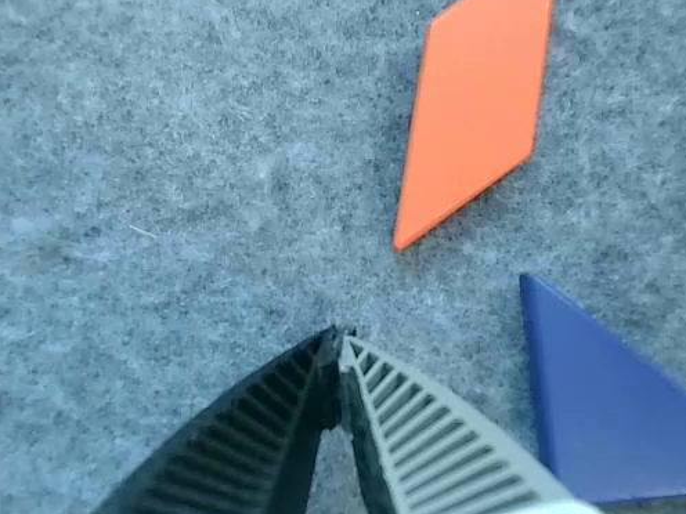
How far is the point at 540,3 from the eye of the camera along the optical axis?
125mm

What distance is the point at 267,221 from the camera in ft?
0.44

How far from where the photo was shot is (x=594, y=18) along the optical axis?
0.436ft

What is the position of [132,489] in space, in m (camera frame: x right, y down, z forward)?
(-0.028, 0.031, 0.084)

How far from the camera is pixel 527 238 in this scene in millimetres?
130

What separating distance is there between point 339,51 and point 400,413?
8.0 cm

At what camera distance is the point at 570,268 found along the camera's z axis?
129mm

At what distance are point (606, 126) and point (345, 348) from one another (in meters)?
0.07

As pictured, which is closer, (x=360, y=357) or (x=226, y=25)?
(x=360, y=357)

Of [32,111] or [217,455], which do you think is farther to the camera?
[32,111]

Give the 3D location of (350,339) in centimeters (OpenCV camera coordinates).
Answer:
(0.2, 1.6, 12.4)

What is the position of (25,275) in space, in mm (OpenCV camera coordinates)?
(-67, 4, 137)

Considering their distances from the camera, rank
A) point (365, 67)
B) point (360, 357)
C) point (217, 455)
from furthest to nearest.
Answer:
1. point (365, 67)
2. point (360, 357)
3. point (217, 455)

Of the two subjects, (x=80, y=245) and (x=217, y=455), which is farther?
(x=80, y=245)

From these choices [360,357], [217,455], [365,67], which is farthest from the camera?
[365,67]

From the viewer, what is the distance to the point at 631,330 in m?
0.13

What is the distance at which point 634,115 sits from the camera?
0.13m

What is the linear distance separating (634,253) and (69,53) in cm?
12.9

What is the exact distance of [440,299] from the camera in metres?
0.13

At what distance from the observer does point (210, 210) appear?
0.444 ft

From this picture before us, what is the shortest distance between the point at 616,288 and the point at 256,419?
0.08 metres

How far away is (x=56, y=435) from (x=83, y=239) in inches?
1.63

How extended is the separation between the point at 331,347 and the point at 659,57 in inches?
3.67
